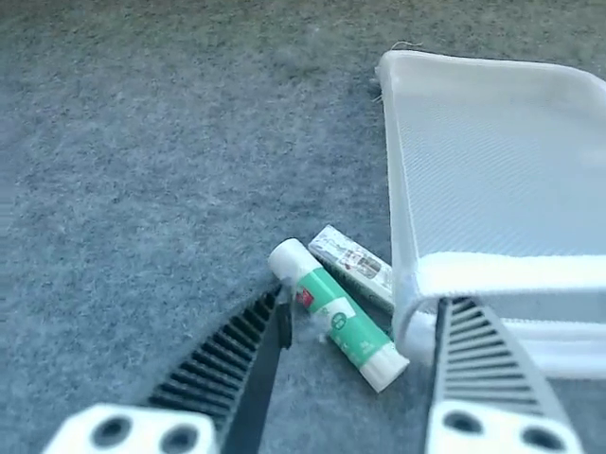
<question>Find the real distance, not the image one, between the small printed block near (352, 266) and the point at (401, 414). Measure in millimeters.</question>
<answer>75 millimetres</answer>
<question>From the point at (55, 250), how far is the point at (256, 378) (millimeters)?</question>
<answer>209 millimetres</answer>
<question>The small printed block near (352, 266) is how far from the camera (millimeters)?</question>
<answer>230 millimetres</answer>
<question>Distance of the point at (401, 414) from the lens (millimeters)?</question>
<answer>195 millimetres</answer>
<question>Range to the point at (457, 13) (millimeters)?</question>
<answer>371 millimetres</answer>
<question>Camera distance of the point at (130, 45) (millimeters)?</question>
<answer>373 millimetres</answer>
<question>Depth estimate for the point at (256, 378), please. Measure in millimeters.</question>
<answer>100 millimetres</answer>
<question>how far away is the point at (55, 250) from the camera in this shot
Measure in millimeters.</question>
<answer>257 millimetres</answer>
